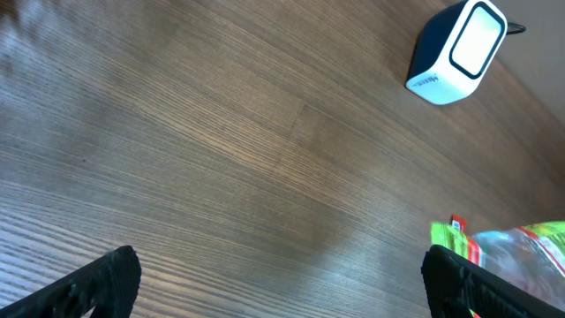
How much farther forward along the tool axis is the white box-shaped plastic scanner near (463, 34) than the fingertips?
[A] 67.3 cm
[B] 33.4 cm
[B]
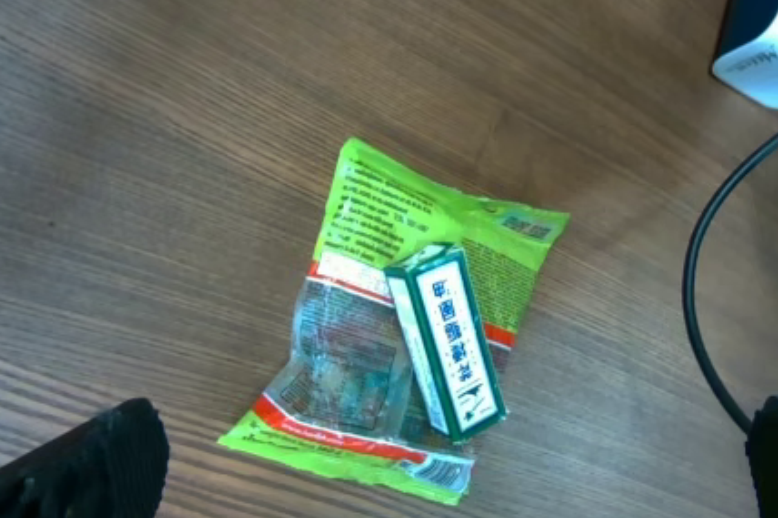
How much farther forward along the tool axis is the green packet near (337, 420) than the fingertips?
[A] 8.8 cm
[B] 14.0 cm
[B]
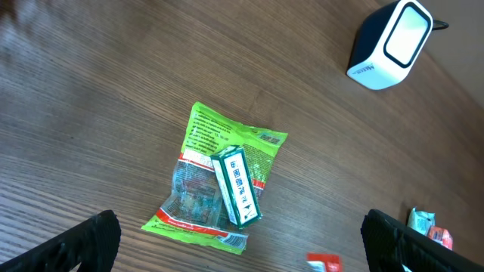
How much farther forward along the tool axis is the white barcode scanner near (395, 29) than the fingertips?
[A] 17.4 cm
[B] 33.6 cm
[B]
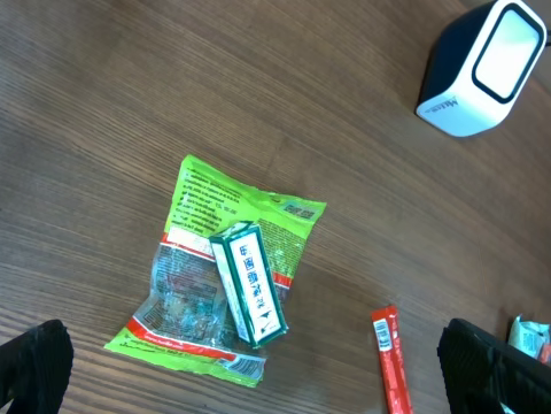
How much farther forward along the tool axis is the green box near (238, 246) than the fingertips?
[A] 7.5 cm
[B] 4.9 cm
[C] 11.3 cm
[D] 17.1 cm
[D]
